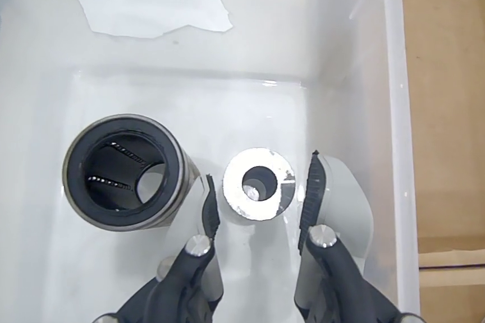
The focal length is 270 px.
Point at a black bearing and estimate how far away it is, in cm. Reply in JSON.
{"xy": [116, 156], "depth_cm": 13.5}
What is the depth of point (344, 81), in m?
0.151
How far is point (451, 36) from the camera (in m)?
0.230
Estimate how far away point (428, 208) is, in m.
0.203
